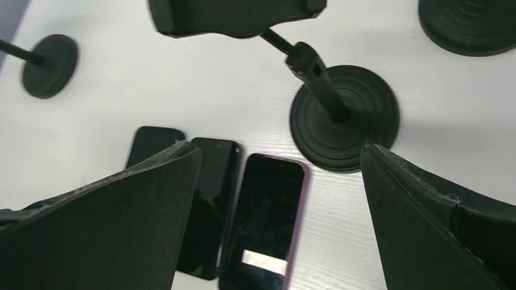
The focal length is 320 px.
1. Suppose you drive the end effector forward by 100 mm. Would you still come up short of the phone stand seen at (484, 2)? Reply YES or NO.
YES.
2. Sideways move to line up with the phone stand seen at (484, 2), please.
192 mm to the right.
